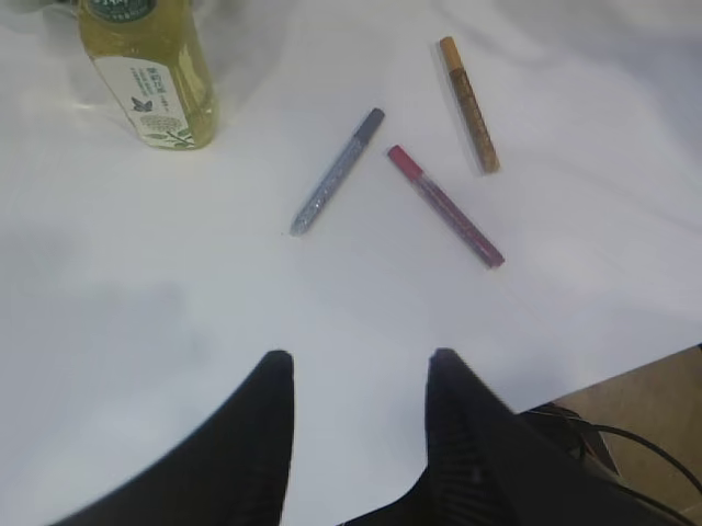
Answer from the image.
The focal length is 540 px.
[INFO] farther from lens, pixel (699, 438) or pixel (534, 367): pixel (699, 438)
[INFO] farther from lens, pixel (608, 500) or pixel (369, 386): pixel (369, 386)
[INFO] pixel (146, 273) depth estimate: 41.3 cm
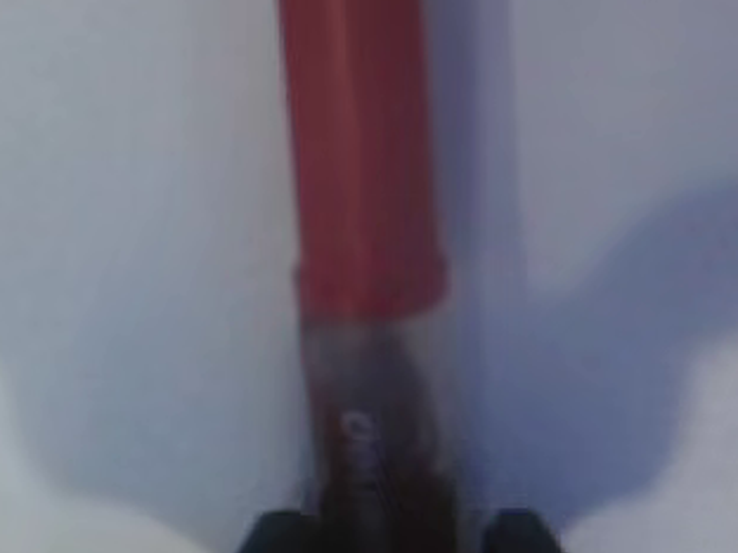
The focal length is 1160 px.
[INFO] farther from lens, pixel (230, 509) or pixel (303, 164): pixel (230, 509)
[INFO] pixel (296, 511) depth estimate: 12.1 cm
